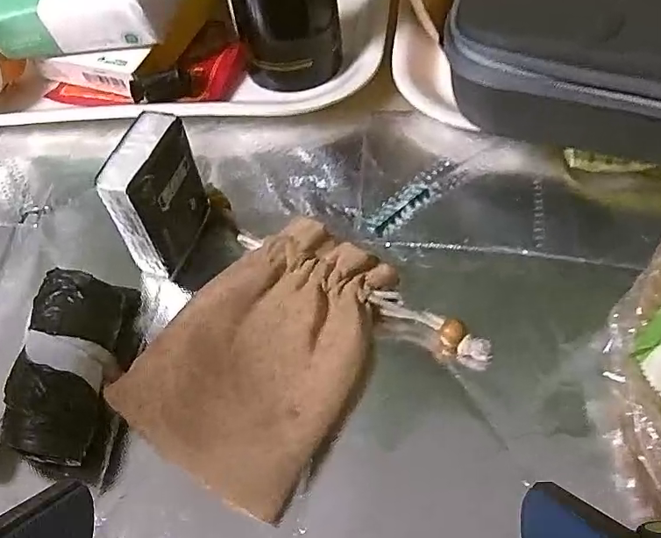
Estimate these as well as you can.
- sensor-to-point <558, 325> distance: 0.308 meters
- depth reading for point <9, 293>: 0.356 meters
- point <313, 81> z-depth: 0.413 meters
- estimated depth of point <386, 382>: 0.301 meters
- estimated depth of point <495, 310>: 0.316 meters
- nearer item, point <432, 191> vs point <599, 532>: point <599, 532>
